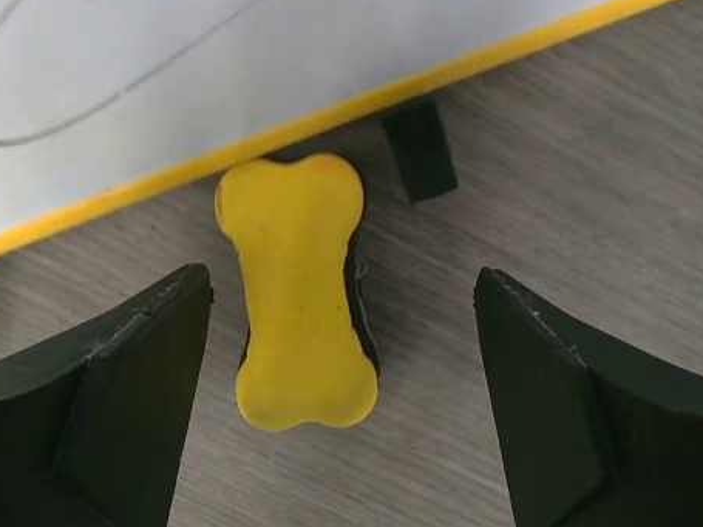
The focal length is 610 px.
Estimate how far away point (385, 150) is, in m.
0.171
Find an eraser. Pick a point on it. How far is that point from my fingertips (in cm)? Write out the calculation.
Where the fingertips would meet: pixel (340, 279), depth ≈ 14.9 cm
Eraser: pixel (300, 300), depth ≈ 15.5 cm
Forward = object depth − fingertip depth = 15.5 − 14.9 = 0.6 cm
Right of the fingertips ≈ -1.0 cm
Down from the fingertips ≈ 0.6 cm
Distance = √(forward² + right² + down²) = √(0.6² + (-1.0)² + 0.6²) = 1.3 cm
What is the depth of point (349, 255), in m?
0.158
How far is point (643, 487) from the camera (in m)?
0.063
